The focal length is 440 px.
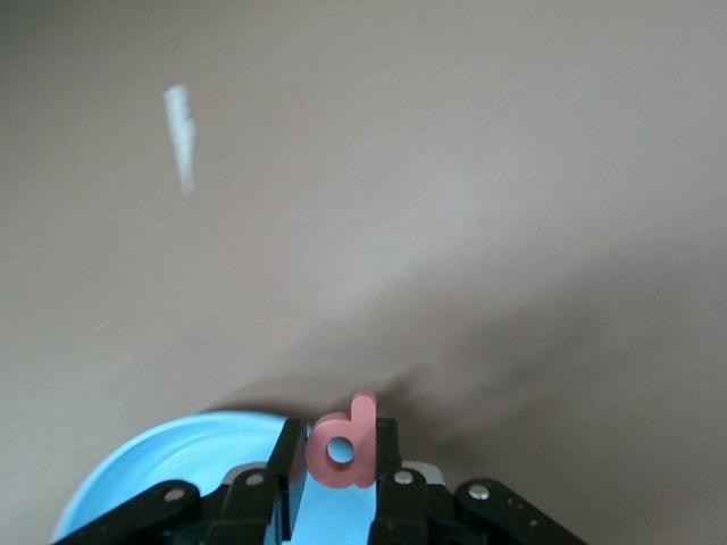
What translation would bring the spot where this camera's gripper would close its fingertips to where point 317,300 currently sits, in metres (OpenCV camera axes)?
(-0.013, -0.051, 0.043)

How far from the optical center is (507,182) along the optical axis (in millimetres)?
192

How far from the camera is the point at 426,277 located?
19.8 cm

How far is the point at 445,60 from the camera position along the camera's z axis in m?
0.197

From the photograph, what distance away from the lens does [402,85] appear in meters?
0.200

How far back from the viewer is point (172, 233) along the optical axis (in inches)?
8.74

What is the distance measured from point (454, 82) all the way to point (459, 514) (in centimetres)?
17.1

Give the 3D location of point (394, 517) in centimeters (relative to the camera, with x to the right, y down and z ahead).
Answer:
(0.6, 5.2, 9.5)

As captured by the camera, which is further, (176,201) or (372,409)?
(176,201)

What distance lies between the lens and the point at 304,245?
209 mm

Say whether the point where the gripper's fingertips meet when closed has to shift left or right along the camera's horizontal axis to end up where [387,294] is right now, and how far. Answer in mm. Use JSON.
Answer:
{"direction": "right", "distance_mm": 20}

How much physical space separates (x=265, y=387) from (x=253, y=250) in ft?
0.219

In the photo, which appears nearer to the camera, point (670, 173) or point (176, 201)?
point (670, 173)

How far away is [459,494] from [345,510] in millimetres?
108

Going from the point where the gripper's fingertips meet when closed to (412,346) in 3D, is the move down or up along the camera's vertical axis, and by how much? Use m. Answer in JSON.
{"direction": "up", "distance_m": 0.031}

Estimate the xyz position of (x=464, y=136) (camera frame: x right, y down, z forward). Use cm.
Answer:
(4.3, -6.3, 19.5)

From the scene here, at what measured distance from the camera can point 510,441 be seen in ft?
0.626

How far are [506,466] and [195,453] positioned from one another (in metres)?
0.143

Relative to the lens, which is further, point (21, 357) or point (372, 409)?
point (21, 357)

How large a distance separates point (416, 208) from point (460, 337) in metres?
0.061

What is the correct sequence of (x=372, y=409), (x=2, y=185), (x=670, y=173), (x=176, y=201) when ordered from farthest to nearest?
(x=2, y=185) → (x=176, y=201) → (x=670, y=173) → (x=372, y=409)

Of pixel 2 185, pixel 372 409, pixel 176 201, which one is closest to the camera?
pixel 372 409

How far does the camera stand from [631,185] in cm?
18.2

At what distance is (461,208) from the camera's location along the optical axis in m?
0.195

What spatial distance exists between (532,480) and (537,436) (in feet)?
0.064

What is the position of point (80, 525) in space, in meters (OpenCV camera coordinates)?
(-0.136, 0.118, 0.208)

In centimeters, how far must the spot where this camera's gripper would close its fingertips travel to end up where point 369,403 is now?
2.5
